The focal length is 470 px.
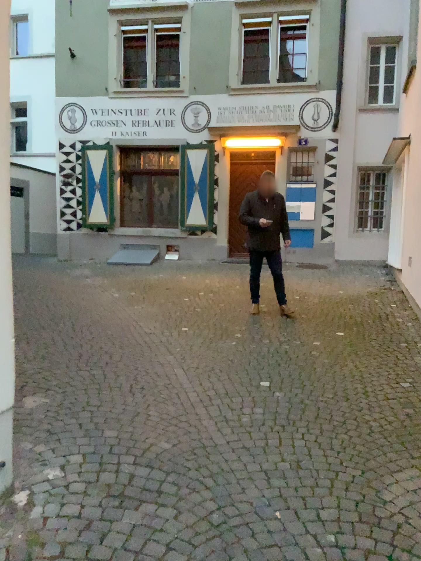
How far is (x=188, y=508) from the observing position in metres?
2.02

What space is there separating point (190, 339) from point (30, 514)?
2737 millimetres

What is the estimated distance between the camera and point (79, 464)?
2252 mm

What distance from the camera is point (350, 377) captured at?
141 inches

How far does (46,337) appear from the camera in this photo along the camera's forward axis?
4211mm

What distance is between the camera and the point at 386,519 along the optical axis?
2.01 metres

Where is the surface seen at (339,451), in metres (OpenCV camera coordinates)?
(0.71, 0.97, 2.54)

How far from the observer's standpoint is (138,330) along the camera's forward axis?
471cm

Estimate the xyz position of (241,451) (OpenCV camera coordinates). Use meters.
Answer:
(0.17, 0.97, 2.55)

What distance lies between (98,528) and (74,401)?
4.02ft

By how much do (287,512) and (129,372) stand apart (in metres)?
1.84

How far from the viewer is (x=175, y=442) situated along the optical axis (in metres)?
2.59

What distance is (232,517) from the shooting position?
1.99 meters

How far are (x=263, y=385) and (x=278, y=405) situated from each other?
1.12 feet

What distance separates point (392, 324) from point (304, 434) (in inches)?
103

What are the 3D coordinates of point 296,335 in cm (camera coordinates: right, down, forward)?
(87, 61, 467)

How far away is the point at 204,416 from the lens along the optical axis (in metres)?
2.96
